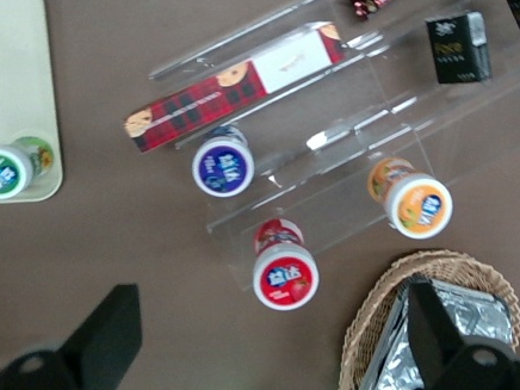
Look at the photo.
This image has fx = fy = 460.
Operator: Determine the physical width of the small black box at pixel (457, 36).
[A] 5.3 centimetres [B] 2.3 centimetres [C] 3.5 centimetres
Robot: [A]
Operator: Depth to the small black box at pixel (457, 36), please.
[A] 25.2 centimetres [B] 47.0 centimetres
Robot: [B]
